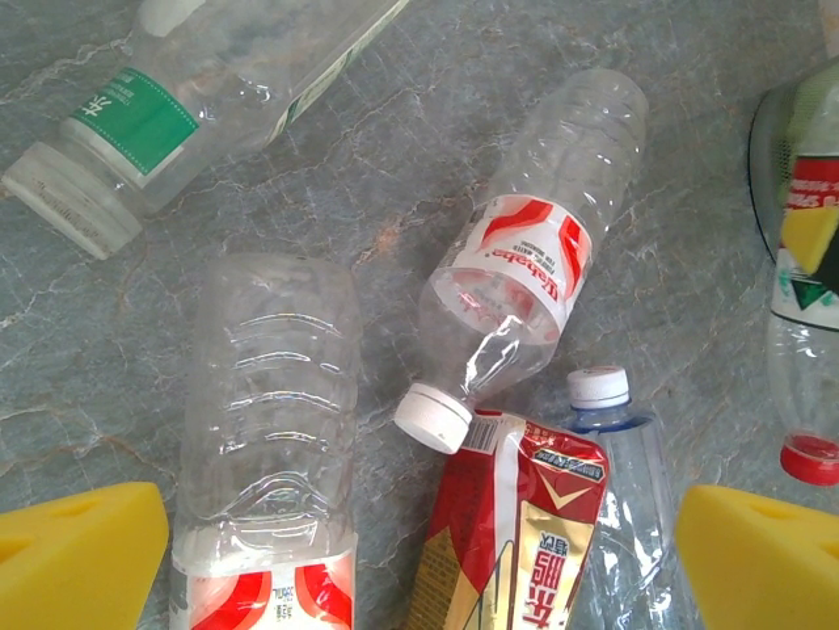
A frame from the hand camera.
Input: To push the white-capped bottle seen at (x=496, y=302) toward the green label seen at (x=133, y=112), which side of the white-capped bottle seen at (x=496, y=302) does my hand go on, left or right, from the camera's view?
Output: right
Input: Held up at the same distance, which would hide a larger area of the wall behind it, the white-capped bottle seen at (x=496, y=302) or the green label seen at (x=133, y=112)?
Output: the white-capped bottle
Input: After rotating the image 360 degrees, is the white-capped bottle seen at (x=496, y=302) on the right or left of the green label seen at (x=133, y=112)?
Output: right
Input: Zoomed in at the top of this image and scrolling down, which of the green label seen at (x=133, y=112) or the white-capped bottle seen at (x=496, y=302) comes into view first?
Output: the green label
Input: If a gradient fades the image to black at its top edge, which of the red-white label seen at (x=528, y=239) or the green label seen at (x=133, y=112) would be dimmed more?
Output: the green label
Input: If you wanted to hide one of these under the other, which would go on top, the green label seen at (x=133, y=112) or the white-capped bottle seen at (x=496, y=302)?
Output: the white-capped bottle
